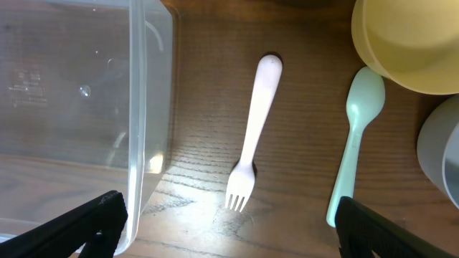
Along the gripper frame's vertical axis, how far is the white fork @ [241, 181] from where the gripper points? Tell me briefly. It's 0.071 meters down.
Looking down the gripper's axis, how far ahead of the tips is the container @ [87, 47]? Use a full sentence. Ignoring sideways offset, the container @ [87, 47] is ahead of the fingertips along the gripper's axis by 0.157 meters.
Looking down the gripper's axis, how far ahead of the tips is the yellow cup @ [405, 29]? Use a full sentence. Ignoring sideways offset, the yellow cup @ [405, 29] is ahead of the fingertips along the gripper's axis by 0.146 meters.
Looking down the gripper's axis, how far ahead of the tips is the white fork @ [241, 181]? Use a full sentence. Ignoring sideways offset, the white fork @ [241, 181] is ahead of the fingertips along the gripper's axis by 0.114 meters.
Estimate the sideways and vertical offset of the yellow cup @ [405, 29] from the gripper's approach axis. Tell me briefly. Shift 0.153 meters to the right and 0.066 meters up.
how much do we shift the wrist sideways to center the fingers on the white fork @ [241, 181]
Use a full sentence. Seen from the wrist camera, the white fork @ [241, 181] is offset from the fingertips by 0.013 meters to the right.
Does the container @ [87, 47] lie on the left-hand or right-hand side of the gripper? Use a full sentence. To bring the tool in line with the container @ [87, 47], nudge it left.
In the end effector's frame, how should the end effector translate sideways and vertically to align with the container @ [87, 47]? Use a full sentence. It's 0.134 meters to the left and 0.050 meters up in the gripper's frame.
